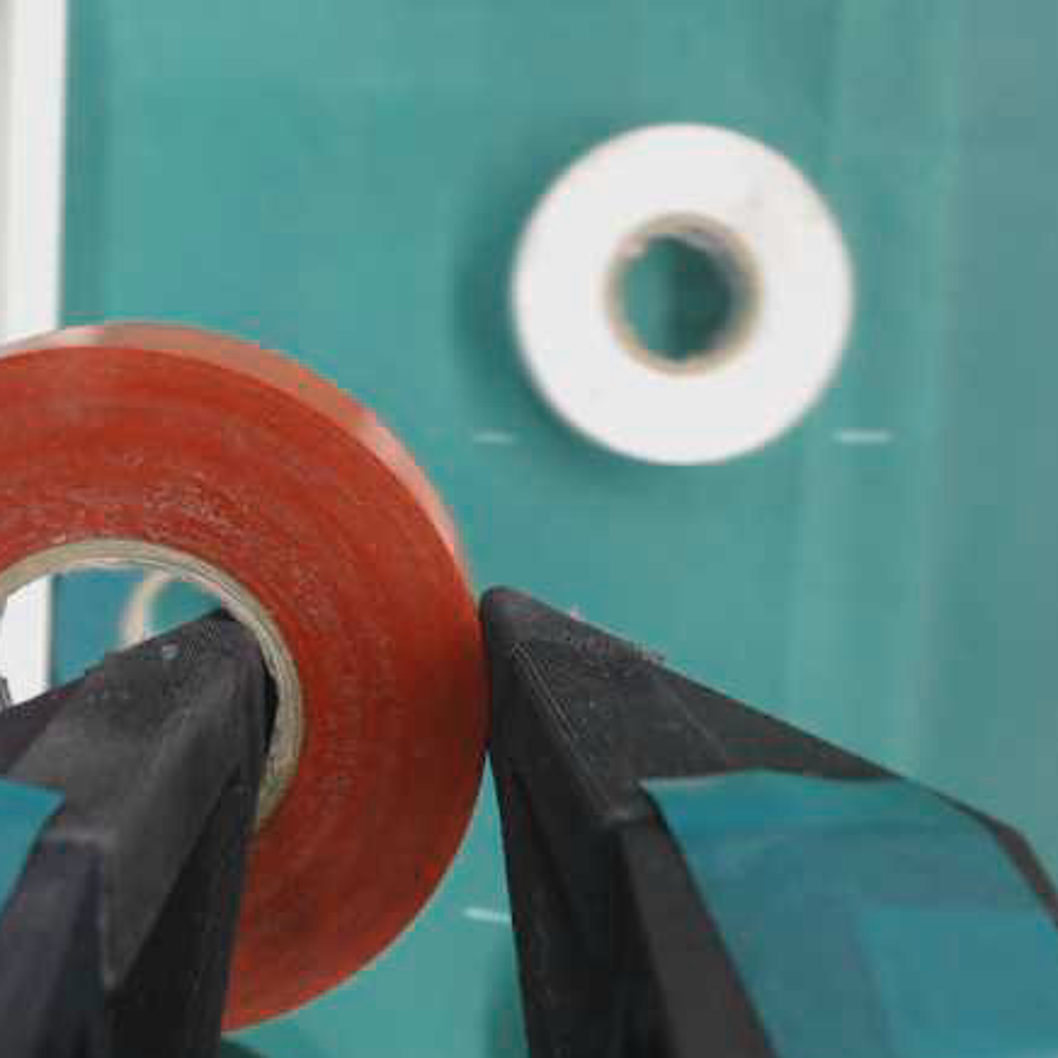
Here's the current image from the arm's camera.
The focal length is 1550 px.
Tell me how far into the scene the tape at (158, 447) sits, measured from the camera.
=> about 13.6 cm
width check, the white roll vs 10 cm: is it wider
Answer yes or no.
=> no
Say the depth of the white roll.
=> about 35.3 cm
